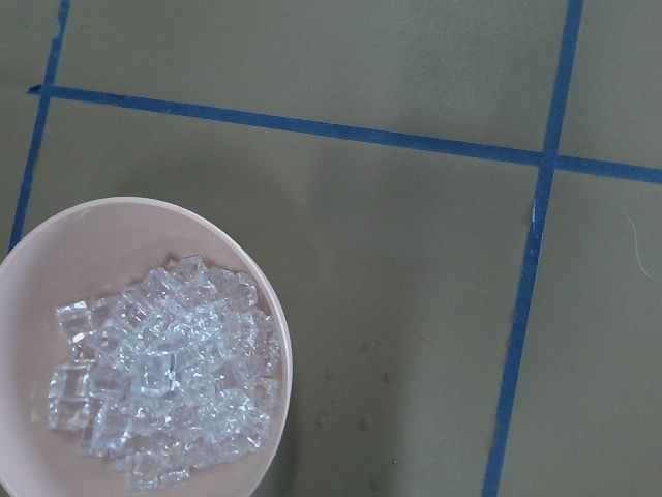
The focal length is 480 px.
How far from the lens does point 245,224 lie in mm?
367

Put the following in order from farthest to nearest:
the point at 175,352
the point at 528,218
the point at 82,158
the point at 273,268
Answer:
the point at 82,158, the point at 273,268, the point at 528,218, the point at 175,352

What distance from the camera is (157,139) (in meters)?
0.384

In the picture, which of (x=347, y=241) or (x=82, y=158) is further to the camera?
(x=82, y=158)

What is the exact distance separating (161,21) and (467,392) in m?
0.373

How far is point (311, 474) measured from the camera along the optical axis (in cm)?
34.7

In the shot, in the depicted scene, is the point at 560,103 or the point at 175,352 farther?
the point at 560,103

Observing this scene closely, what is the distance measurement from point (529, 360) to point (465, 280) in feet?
0.227

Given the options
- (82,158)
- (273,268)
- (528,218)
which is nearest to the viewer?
(528,218)

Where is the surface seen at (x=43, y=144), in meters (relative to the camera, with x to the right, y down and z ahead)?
(-0.242, -0.086, 0.401)

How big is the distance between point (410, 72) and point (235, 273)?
19.5 centimetres

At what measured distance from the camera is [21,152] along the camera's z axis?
15.89 inches

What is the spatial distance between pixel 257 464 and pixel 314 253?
148 mm

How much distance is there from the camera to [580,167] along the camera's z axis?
0.331 meters

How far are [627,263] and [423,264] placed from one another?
5.34 inches

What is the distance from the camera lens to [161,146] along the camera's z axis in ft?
1.256

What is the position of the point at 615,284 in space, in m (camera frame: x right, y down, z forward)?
(0.192, 0.025, 0.324)

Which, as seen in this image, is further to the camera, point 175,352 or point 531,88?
point 531,88

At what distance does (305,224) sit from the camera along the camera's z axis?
360 mm

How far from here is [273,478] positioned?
1.154ft

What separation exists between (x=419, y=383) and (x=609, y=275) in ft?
0.489

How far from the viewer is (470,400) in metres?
0.334

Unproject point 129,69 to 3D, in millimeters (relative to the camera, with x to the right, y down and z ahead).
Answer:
(-166, -145, 392)
